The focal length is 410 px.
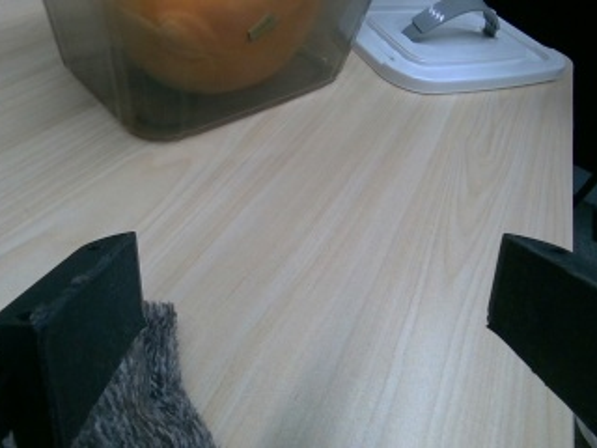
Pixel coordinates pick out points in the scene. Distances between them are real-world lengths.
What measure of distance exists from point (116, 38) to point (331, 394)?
0.648 feet

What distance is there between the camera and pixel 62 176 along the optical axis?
21.7cm

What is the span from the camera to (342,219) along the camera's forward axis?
0.240 metres

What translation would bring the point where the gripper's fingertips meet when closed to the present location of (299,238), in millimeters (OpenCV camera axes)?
(-4, 0, 110)

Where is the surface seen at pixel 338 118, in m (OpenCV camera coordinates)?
(0.030, -0.080, 0.311)

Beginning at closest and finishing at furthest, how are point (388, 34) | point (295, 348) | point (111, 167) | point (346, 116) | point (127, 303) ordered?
point (127, 303), point (295, 348), point (111, 167), point (346, 116), point (388, 34)

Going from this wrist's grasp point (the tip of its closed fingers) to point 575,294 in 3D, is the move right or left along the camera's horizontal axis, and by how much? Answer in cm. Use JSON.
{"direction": "right", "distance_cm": 4.5}

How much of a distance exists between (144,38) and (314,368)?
0.589ft

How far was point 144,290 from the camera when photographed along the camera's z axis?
18.4 cm

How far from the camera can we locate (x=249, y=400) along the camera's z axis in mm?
162

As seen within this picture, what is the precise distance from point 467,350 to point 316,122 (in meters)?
0.183

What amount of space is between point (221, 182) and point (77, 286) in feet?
0.577

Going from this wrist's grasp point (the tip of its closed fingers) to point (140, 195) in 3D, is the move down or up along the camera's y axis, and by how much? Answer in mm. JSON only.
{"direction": "up", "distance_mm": 23}

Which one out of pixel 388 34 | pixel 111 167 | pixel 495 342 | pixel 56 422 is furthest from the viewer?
pixel 388 34

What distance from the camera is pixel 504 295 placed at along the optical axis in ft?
0.294

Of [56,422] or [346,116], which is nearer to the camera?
[56,422]

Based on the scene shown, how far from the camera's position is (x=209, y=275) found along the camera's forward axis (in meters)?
0.196

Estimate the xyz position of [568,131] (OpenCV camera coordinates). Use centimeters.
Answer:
(24.0, -8.2, 36.9)

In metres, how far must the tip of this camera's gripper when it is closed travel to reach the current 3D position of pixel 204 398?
0.087

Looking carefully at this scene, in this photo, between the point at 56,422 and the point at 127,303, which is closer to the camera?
the point at 56,422

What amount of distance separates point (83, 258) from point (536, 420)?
0.198 metres

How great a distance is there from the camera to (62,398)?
6.2cm

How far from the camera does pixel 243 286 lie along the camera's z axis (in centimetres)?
19.6

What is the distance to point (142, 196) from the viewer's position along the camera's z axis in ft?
0.721

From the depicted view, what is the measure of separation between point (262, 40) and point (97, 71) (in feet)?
0.330

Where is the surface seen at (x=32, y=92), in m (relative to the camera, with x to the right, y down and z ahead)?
(-0.176, -0.087, 0.258)
